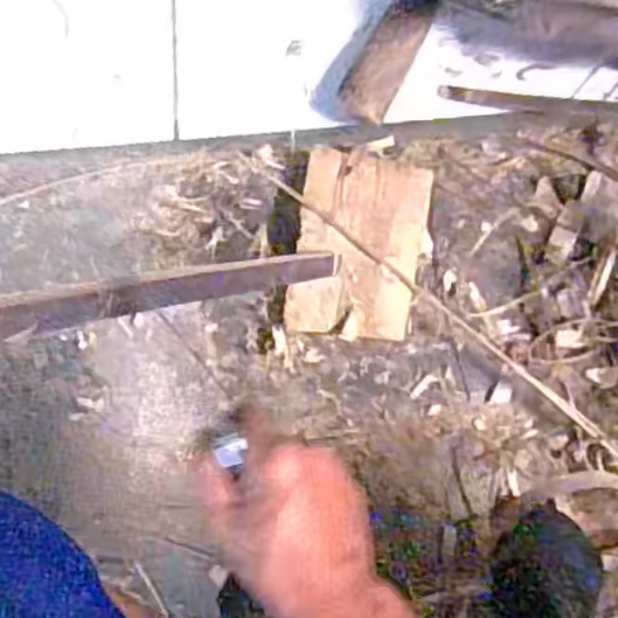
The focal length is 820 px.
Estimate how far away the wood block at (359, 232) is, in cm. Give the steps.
Edge pixels: (357, 147), (357, 340)
Physical size ≈ 17.9 cm
Size in pixels = 340 - 147 = 193 px
Distance from the camera = focal length * physical size / size in pixels = 820 * 17.9 / 193 = 76.1 cm
